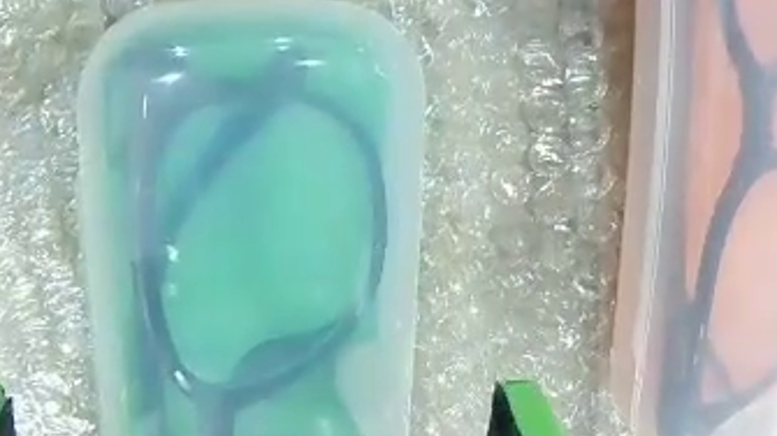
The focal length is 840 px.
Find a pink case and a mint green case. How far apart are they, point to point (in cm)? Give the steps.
Pink case: at (757, 82), depth ≈ 15.0 cm
Mint green case: at (253, 339), depth ≈ 15.5 cm
Gap in the image plane ≈ 11.1 cm
Depth gap = 15.5 − 15.0 = 0.5 cm
Straight-line distance = √(gap in the image plane² + depth gap²) = √(11.1² + 0.5²) = 11.1 cm
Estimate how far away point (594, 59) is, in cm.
16.4
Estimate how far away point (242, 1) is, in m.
0.154
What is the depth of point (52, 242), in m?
0.167
